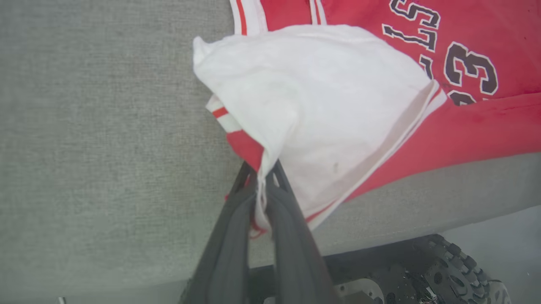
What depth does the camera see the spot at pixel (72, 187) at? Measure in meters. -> 0.132
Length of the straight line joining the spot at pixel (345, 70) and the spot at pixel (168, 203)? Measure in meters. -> 0.166
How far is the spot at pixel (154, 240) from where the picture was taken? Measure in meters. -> 0.143
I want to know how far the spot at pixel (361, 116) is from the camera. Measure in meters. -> 0.159
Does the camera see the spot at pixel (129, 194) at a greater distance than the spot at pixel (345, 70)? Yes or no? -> No
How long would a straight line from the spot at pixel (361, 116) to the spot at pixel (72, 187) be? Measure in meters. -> 0.209
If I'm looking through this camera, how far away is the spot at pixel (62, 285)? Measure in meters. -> 0.133
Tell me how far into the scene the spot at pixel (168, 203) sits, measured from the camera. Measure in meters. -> 0.145
